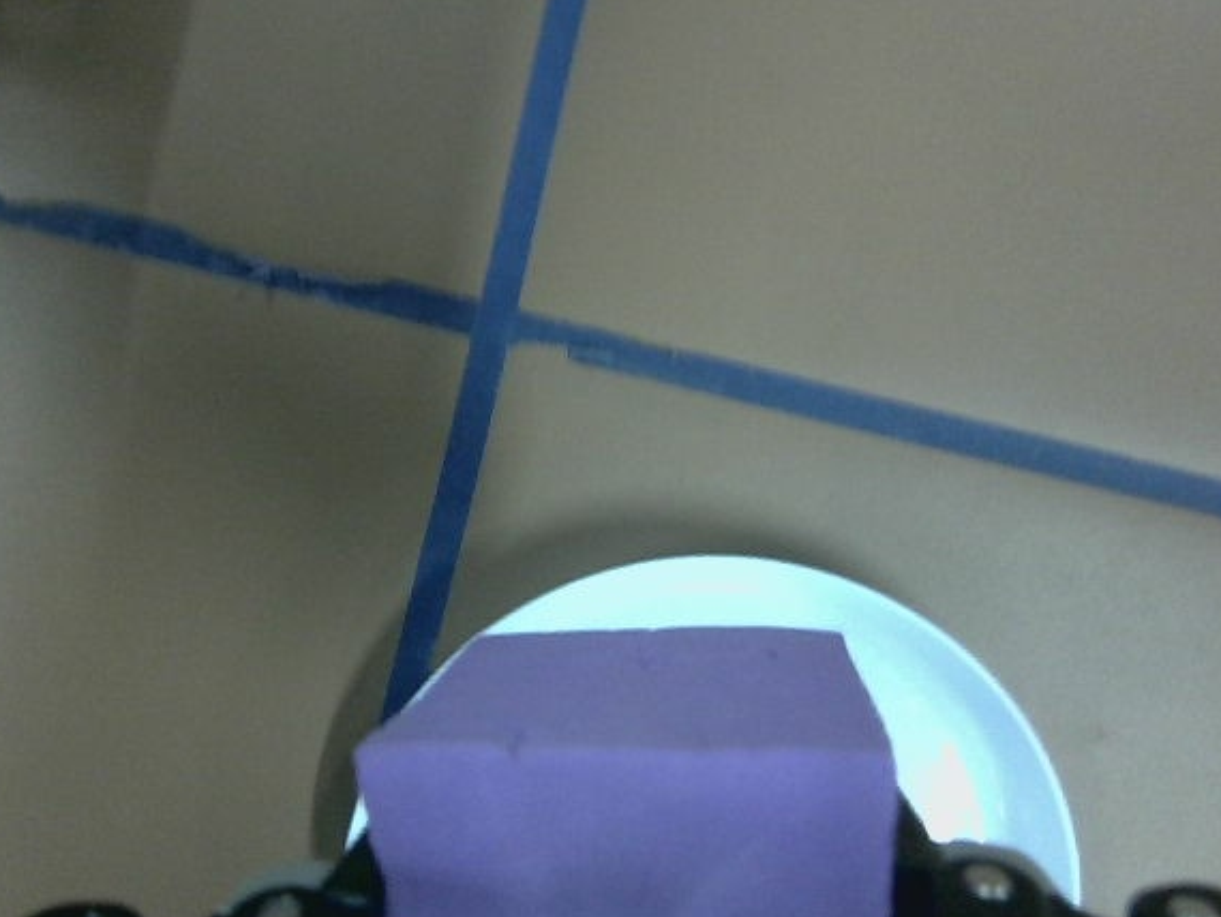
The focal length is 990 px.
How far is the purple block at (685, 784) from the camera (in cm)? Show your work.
True size ~ 6.4 cm
Edges: (360, 784), (894, 784)
Size in pixels = 894 - 360 = 534 px
Distance = focal length * true size / size in pixels = 990 * 6.4 / 534 = 11.9 cm
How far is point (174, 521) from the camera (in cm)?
26.5
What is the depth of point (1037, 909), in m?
0.11
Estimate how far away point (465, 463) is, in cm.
26.1
